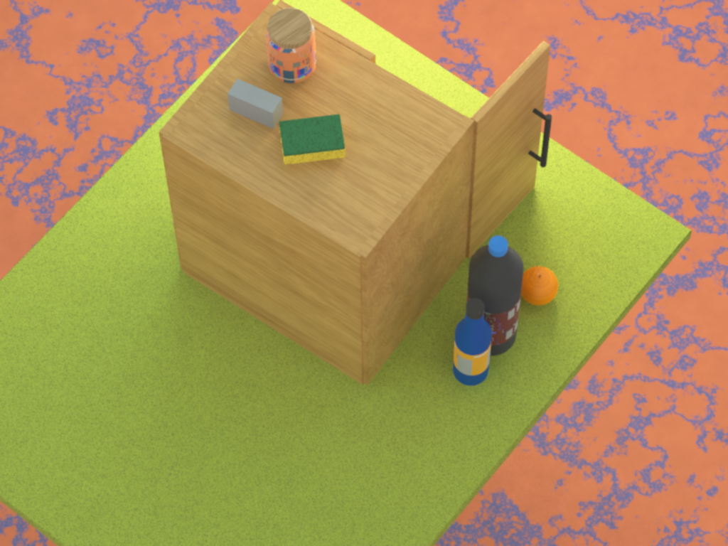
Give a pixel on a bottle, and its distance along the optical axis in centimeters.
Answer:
(498, 290), 377.4 centimeters

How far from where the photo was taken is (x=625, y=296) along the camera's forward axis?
13.228 ft

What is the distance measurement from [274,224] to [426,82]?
0.683 metres

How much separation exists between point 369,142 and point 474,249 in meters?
0.472

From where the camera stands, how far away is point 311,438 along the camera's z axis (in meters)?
3.911

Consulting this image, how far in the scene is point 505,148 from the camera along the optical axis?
3.870m

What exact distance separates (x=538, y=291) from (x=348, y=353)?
347 millimetres

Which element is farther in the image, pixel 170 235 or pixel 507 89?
pixel 170 235

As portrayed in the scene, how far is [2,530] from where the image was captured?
15.422 ft

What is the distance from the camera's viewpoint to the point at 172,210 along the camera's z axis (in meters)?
3.883

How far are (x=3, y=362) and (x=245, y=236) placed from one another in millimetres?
515

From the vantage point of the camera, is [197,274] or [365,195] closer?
[365,195]

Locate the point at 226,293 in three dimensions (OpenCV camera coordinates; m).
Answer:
(-0.234, 0.036, 4.015)

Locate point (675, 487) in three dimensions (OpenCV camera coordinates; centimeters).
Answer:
(62.4, 43.0, 473.3)

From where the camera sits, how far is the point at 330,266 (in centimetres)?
365.7

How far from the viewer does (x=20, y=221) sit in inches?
198.23

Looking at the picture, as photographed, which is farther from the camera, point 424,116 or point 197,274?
point 197,274

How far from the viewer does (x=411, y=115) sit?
3.681 metres

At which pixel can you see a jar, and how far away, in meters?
[291, 45], 3.616 meters
